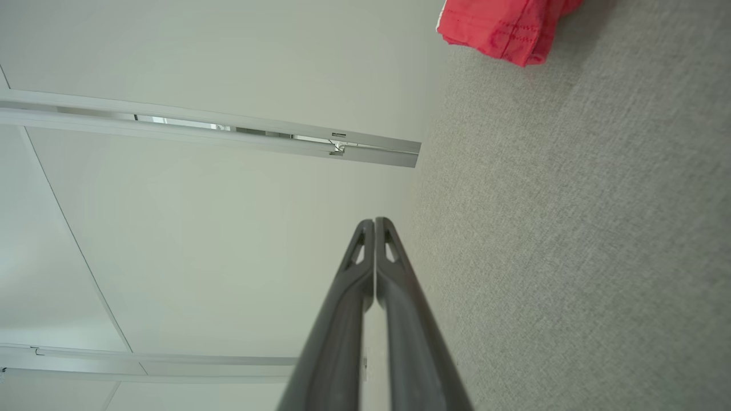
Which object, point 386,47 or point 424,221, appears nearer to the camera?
point 424,221

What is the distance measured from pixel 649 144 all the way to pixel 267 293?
3.469ft

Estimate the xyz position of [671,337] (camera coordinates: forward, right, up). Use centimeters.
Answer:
(10.8, 12.6, -5.4)

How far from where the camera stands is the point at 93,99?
63.2 centimetres

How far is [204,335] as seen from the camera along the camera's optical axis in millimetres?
1094

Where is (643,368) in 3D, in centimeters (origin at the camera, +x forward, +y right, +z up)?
(11.7, 12.2, -7.2)

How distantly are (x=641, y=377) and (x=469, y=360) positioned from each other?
13.3 cm

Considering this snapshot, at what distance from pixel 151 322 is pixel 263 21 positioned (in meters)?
1.115

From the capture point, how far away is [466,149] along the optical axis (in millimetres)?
274

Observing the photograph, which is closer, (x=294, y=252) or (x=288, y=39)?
(x=288, y=39)

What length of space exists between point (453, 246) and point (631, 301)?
0.155 metres

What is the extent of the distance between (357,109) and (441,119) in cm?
38.4

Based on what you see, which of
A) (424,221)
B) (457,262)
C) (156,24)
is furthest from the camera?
(156,24)

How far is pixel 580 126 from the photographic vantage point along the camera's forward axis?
156 millimetres

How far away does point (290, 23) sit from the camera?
58.8 cm

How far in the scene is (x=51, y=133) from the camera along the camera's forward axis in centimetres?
66.2

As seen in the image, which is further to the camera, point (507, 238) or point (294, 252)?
point (294, 252)

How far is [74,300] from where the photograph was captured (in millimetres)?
946

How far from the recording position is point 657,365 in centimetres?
11.2

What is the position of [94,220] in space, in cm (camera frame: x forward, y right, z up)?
(79.3, -79.0, -4.6)

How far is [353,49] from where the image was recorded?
2.042 ft

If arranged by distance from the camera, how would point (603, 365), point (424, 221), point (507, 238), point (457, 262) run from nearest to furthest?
1. point (603, 365)
2. point (507, 238)
3. point (457, 262)
4. point (424, 221)

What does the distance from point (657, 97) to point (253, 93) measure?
700 millimetres
